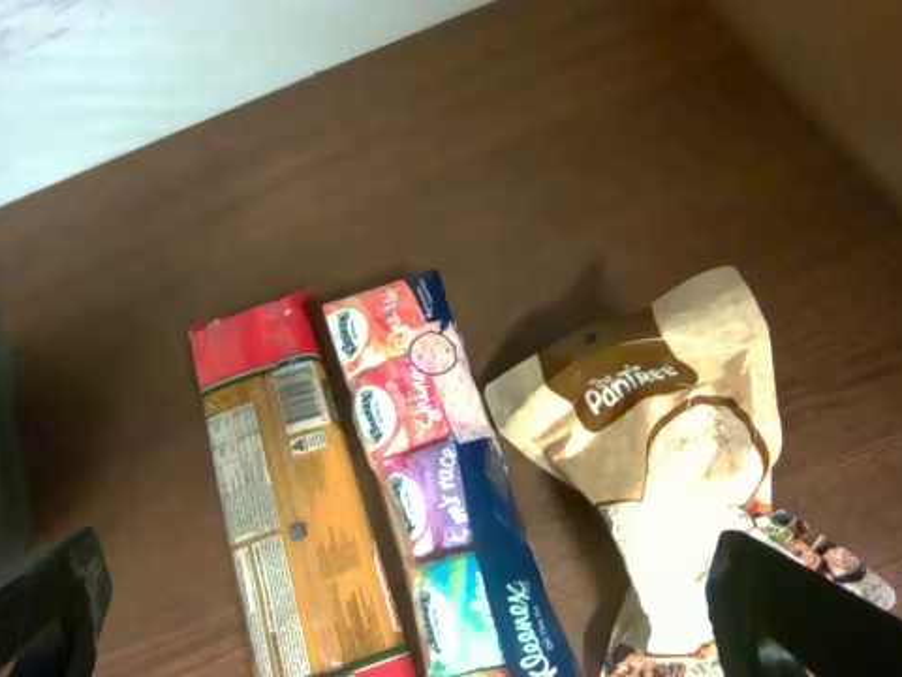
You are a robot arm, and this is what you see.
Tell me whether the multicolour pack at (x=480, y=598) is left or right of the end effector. right
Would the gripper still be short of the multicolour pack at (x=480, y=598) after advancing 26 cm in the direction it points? no
